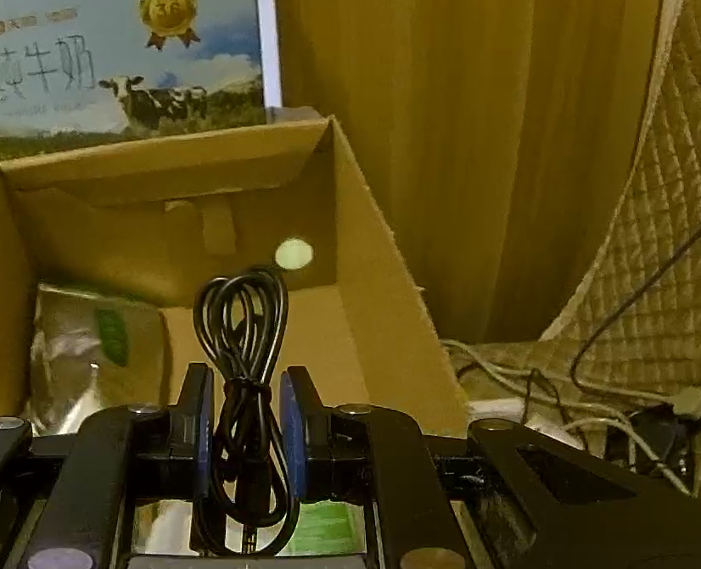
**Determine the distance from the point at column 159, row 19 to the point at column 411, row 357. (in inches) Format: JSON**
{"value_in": 13.9}

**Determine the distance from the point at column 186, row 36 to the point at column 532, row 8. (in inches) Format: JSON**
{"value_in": 16.5}

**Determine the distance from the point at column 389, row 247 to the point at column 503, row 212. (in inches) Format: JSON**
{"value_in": 24.0}

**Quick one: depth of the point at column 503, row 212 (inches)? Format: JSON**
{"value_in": 33.6}

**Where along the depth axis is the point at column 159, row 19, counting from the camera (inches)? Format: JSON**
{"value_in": 18.0}

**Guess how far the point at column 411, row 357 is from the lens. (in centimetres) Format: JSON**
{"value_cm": 26.5}

